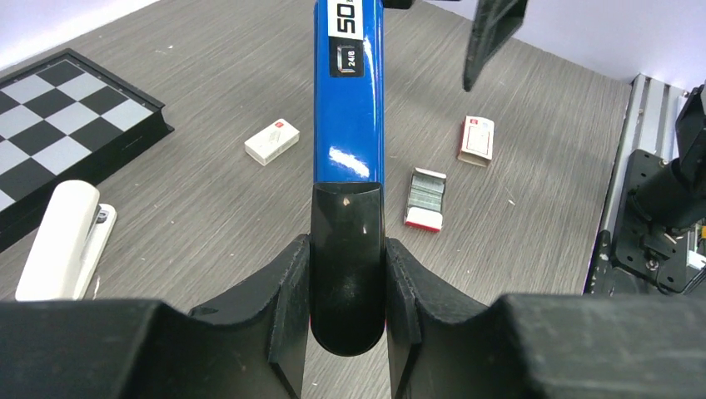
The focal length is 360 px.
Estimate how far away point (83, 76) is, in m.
0.40
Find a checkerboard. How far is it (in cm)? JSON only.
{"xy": [77, 115], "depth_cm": 36.3}
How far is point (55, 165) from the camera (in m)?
0.33
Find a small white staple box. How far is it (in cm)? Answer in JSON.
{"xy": [278, 136], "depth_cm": 40.5}
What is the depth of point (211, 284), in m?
0.32
